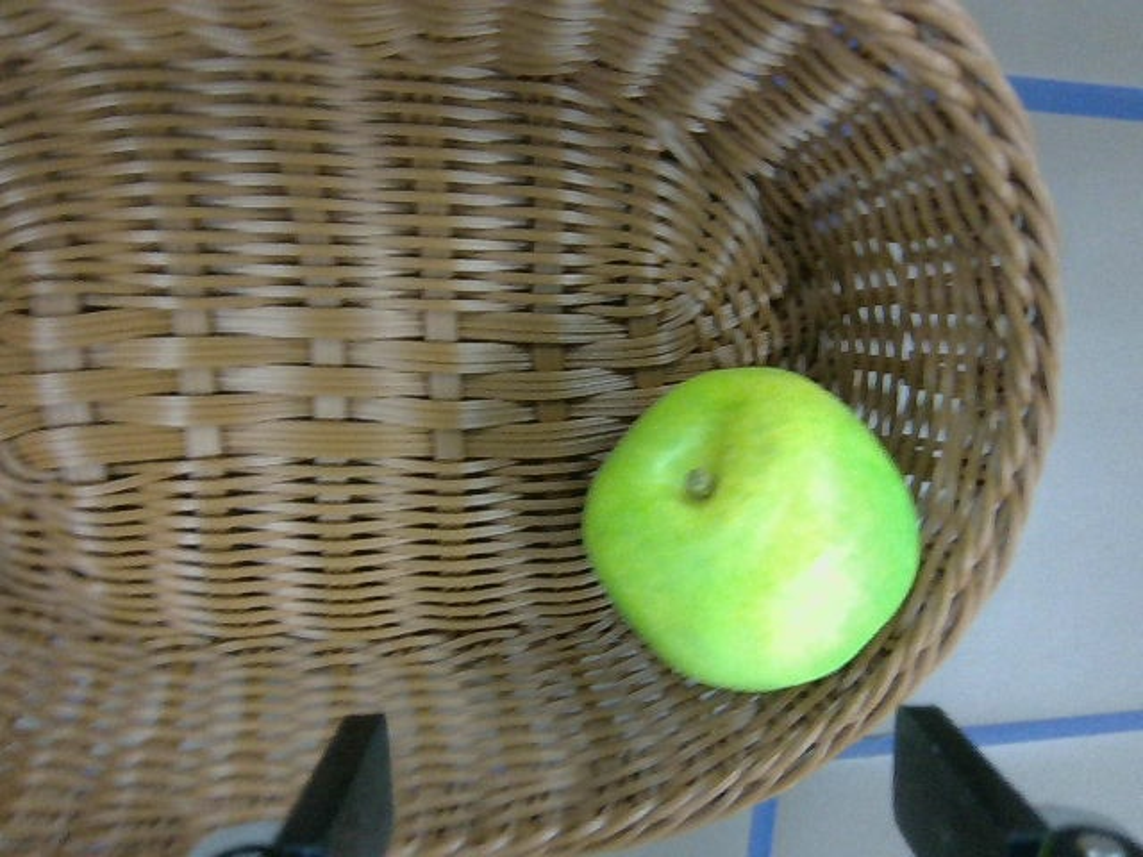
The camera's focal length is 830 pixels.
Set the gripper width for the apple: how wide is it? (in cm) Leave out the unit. 8.2
